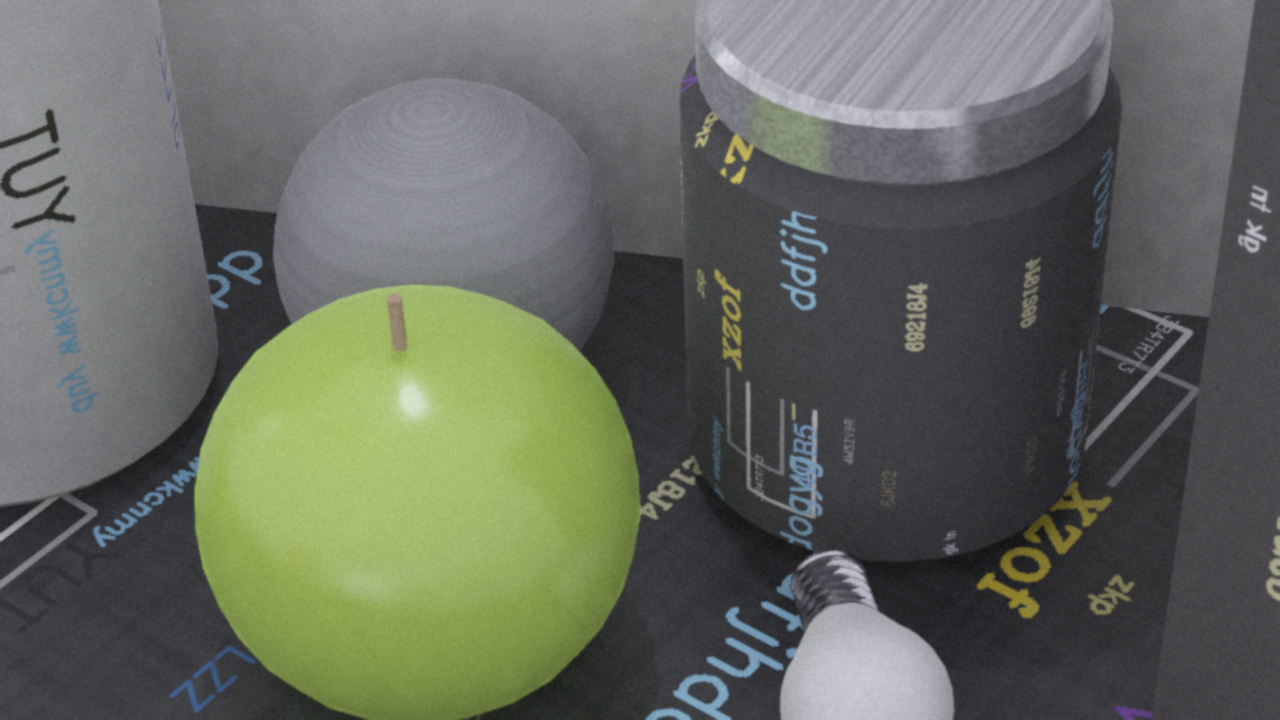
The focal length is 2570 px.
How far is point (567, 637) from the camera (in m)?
0.430
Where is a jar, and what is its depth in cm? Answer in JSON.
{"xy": [895, 262], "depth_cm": 42.9}
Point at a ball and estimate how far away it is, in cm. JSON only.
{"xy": [447, 206], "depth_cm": 47.3}
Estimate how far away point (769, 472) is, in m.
0.471
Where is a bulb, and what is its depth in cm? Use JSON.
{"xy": [857, 652], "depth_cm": 42.6}
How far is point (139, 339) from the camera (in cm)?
48.9
